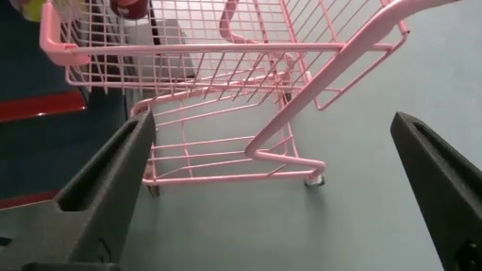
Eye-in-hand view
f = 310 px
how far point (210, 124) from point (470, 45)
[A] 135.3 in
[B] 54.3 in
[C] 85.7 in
[B] 54.3 in
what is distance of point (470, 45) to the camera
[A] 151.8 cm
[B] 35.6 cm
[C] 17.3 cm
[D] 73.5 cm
[A] 151.8 cm
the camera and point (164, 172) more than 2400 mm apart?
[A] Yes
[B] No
[B] No
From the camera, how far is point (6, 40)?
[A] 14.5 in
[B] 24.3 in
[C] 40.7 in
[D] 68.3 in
[B] 24.3 in
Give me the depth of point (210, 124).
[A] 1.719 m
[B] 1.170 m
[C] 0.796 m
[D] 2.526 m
[B] 1.170 m
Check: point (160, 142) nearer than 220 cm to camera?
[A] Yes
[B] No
[A] Yes
